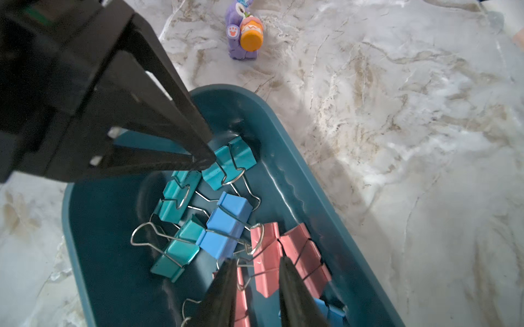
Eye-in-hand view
[request] Across and up/down, how far is the teal clip at (232, 158) from where the TCP is pointing?
[reply] Left by 2.6cm and up by 1.3cm.
[request] Along the gripper's forward direction, how far do the fingertips have left to the pink clip at (266, 254)?
[reply] 4.5cm.
[request] Given the wrist camera frame, should the end effector be moved up or down to point directly at the purple-and-orange toy at (243, 34)?
[reply] Up.
[request] Along the approach vector, what's the offset from the TCP to the teal clip at (232, 158)?
[reply] 9.5cm.
